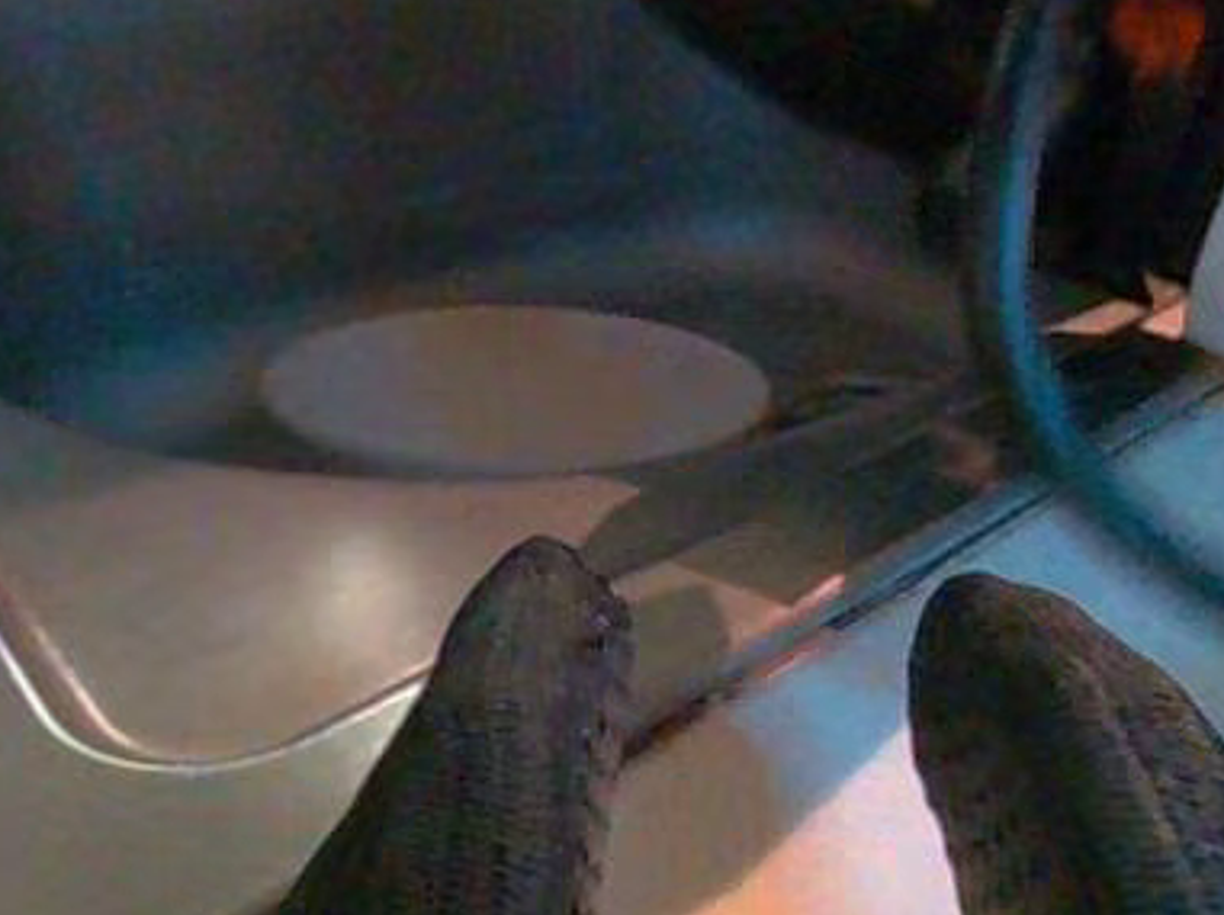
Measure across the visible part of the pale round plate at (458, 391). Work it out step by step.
Real span ~ 19.0 cm
Edges: (261, 391), (766, 391)
Apparent span = 766 - 261 = 505 px
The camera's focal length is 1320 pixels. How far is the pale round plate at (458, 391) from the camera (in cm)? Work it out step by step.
Distance from the camera = focal length * real span / apparent span = 1320 * 19.0 / 505 = 49.7 cm
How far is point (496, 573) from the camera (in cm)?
9.5
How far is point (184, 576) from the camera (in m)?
0.153
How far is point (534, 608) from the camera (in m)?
0.089
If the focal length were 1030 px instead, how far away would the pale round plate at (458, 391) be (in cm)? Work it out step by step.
Distance from the camera = focal length * real span / apparent span = 1030 * 19.0 / 505 = 38.8 cm
